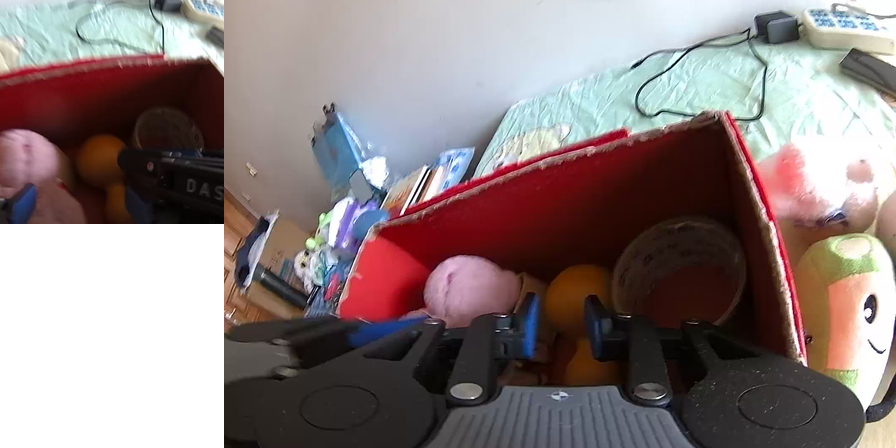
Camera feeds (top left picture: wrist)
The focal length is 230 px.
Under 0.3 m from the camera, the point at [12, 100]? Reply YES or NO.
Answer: YES.
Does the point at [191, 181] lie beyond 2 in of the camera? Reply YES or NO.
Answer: YES.
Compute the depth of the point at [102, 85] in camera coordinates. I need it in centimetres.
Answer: Looks like 20.3 cm.
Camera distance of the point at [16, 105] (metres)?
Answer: 0.185 m, roughly.
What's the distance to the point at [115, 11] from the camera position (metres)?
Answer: It's roughly 0.518 m from the lens.
